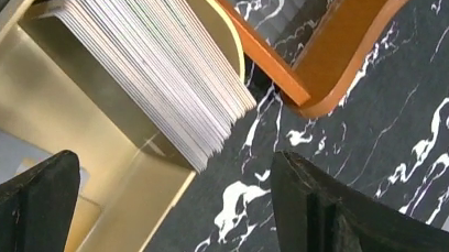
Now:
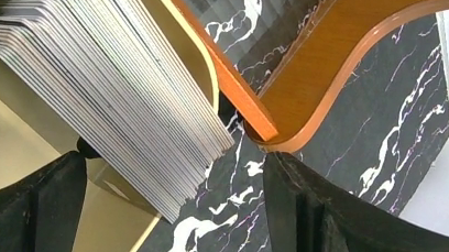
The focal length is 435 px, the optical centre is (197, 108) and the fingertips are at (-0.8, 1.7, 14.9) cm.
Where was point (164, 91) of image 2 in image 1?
[192, 50]
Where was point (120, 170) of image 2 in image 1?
[155, 120]
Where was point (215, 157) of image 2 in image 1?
[238, 115]
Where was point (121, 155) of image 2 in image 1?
[156, 107]
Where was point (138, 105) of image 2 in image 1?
[166, 61]
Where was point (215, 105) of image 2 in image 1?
[241, 69]
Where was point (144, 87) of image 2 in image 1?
[174, 46]
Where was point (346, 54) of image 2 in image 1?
[370, 20]
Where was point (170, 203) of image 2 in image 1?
[198, 153]
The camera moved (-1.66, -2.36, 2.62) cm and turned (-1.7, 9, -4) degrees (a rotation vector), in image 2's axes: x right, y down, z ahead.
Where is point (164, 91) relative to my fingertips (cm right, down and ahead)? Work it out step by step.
In image 1: (192, 50)
Lens distortion: small
With the camera's turn undone = (192, 50) rotated by (1.7, -9, 4) degrees = (127, 33)
Shift in y = 33 - 91 = -58 px
Pixels from centre = 33 - 108 = -75 px
Depth = (focal length × move down - pixels from centre × move ahead) / shift = (435 × (-2.36) - (-75) × 2.62) / (-58) = (-1026.6 - (-196.5)) / (-58) = -830.1 / (-58) = 14.3 cm
Right of the camera = (x - centre x) × depth / focal length = (164 - 197) × 14.3 / 435 = -1.1 cm
Down from the camera = (y - centre y) × depth / focal length = (91 - 108) × 14.3 / 435 = -0.6 cm
From the fingertips = (right, down, depth) - fingertips = (-1.1, -0.6, 14.3) - (-0.8, 1.7, 14.9) = (-0.3, -2.3, -0.6) cm
Between the fingers? no
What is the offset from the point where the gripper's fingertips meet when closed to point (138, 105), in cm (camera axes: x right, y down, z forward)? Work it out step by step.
In image 1: (166, 61)
Lens distortion: small
With the camera's turn undone = (166, 61) rotated by (1.7, -9, 4) degrees = (100, 42)
Shift in y = 42 - 105 = -63 px
Pixels from centre = 42 - 108 = -66 px
Depth = (focal length × move down - pixels from centre × move ahead) / shift = (435 × (-2.36) - (-66) × 2.62) / (-63) = (-1026.6 - (-172.92)) / (-63) = -853.68 / (-63) = 13.6 cm
Right of the camera = (x - centre x) × depth / focal length = (138 - 197) × 13.6 / 435 = -1.8 cm
Down from the camera = (y - centre y) × depth / focal length = (105 - 108) × 13.6 / 435 = -0.1 cm
From the fingertips = (right, down, depth) - fingertips = (-1.8, -0.1, 13.6) - (-0.8, 1.7, 14.9) = (-1.0, -1.8, -1.3) cm
Between the fingers? no
